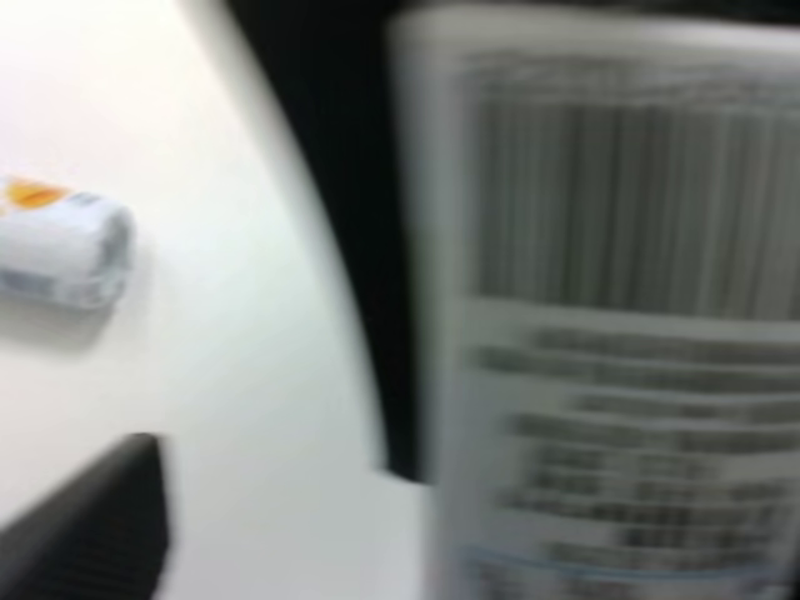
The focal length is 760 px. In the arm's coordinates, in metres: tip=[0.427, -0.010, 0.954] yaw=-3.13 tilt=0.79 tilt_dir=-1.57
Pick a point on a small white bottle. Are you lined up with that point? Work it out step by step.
Small white bottle: pixel (56, 244)
Where the gripper would land if lowered vertically: (408, 556)
Gap right in the picture ≈ -0.135 m
Gap up in the picture ≈ 0.115 m
Picture right, in the arm's axes = (cos(yaw), sin(yaw)) = (cos(-3.13), sin(-3.13)) = (-1.000, -0.012)
Picture up, in the arm's axes = (-sin(yaw), cos(yaw)) = (0.012, -1.000)
Move = gap right · picture right + gap up · picture up = -0.135 · (-1.000, -0.012) + 0.115 · (0.012, -1.000) = (0.136, -0.113) m
Goal = tip + move = (0.427, -0.010) + (0.136, -0.113) = (0.563, -0.123) m
Distance to move = √(0.136² + (-0.113)²) = 0.177 m
Lined up (within 0.02 m)? 0.177 ≥ 0.02, so no
